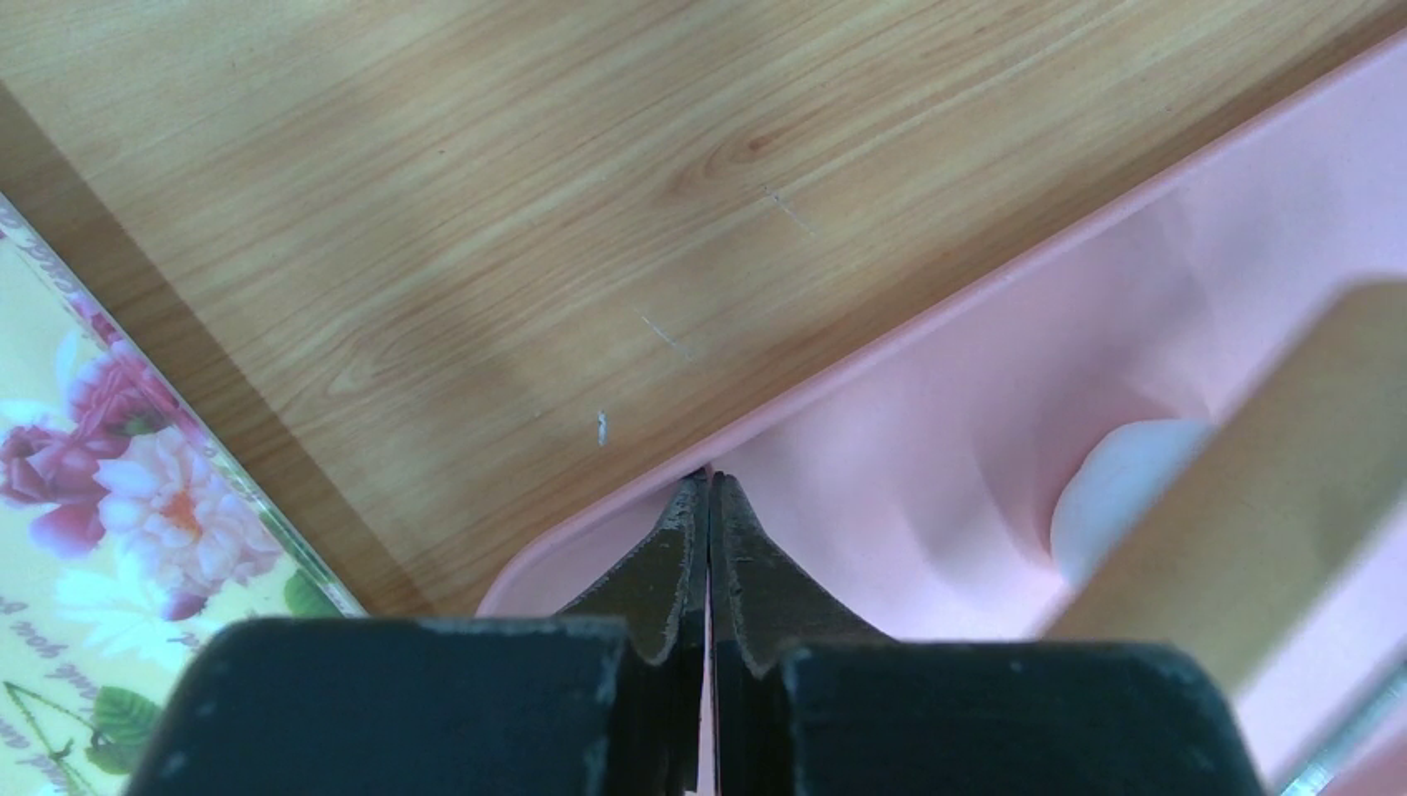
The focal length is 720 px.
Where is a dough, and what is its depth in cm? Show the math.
Position in the image: (1130, 481)
Opposite edges: (1052, 556), (1174, 418)
Apparent size = √((1174 − 1052)² + (556 − 418)²) = 184 px
Physical size ≈ 4.5 cm
Depth = focal length × physical size ÷ apparent size = 720 × 4.5 ÷ 184 = 17.6 cm
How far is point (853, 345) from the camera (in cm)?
15.5
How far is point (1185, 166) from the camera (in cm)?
16.0
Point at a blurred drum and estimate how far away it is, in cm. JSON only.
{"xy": [1276, 481], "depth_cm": 12.0}
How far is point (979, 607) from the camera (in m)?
0.18
